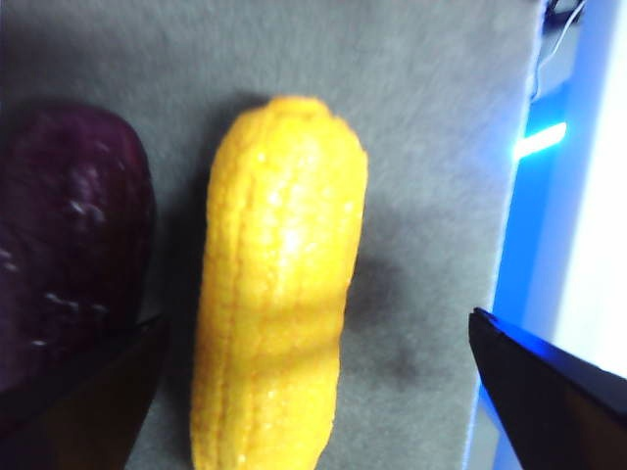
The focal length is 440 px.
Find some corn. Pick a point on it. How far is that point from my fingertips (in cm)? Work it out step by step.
Where the fingertips would meet: pixel (320, 325), depth: about 13.3 cm
Corn: pixel (275, 284), depth: about 11.3 cm
Ahead = object depth - fingertip depth = 11.3 - 13.3 = -2.0 cm
Right of the fingertips: about -1.1 cm
Down from the fingertips: about -1.4 cm
Total distance = sqrt(ahead^2 + right^2 + down^2) = sqrt((-2.0)^2 + (-1.1)^2 + (-1.4)^2) = 2.7 cm
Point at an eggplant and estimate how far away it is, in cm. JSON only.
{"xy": [69, 246], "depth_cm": 11.8}
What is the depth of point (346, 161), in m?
0.120
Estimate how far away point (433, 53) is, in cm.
15.4
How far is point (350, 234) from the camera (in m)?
0.124
